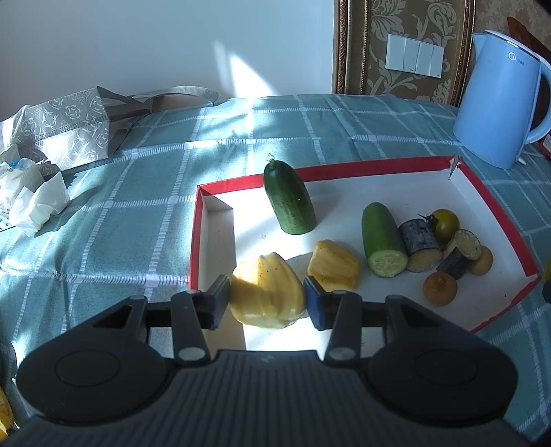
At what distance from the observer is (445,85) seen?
0.500m

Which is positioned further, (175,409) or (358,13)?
(358,13)

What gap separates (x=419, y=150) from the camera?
327mm

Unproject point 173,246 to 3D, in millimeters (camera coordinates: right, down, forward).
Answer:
(-89, 26, 229)

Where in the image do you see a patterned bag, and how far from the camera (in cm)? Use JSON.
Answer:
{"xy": [65, 120], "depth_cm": 29.8}

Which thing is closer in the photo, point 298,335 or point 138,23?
point 298,335

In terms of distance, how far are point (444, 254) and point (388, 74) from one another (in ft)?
1.655

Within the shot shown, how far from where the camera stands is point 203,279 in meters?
0.195

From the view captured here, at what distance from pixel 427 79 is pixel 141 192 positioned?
684mm

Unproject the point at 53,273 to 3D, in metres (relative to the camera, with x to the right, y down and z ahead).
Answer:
(-0.237, 0.061, 0.206)

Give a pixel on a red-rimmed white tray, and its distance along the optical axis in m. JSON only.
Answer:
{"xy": [362, 167], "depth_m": 0.253}

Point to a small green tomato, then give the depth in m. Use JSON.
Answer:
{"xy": [445, 224], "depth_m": 0.193}

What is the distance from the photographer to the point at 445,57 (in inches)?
17.42

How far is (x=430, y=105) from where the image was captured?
45.1cm

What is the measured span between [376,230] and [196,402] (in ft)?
0.598

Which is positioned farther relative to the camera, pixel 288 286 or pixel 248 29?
pixel 248 29

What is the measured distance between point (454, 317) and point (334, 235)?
0.134 metres

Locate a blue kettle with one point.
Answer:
(499, 100)

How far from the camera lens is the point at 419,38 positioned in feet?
1.367

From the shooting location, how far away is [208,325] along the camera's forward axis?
9.9 centimetres

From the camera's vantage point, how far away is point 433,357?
0.051 metres
